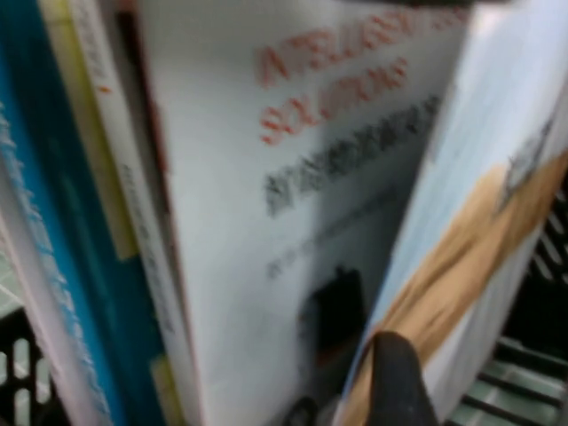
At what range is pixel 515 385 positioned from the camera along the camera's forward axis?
31.1cm

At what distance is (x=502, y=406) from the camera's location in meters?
0.30

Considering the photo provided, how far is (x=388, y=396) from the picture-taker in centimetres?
8.5

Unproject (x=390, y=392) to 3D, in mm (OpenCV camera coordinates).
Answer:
(18, 28, 86)

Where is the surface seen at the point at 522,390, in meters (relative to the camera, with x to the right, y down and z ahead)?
(0.140, 0.097, 0.308)

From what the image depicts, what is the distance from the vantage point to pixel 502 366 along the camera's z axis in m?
0.33

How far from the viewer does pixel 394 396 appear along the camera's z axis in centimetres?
8.5

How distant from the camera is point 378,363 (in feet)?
0.31

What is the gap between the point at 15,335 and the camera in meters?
0.31

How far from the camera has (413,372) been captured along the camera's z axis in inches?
3.67

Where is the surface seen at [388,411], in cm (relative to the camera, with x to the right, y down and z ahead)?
(1.7, 2.9, 8.0)

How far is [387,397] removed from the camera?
8.4 centimetres
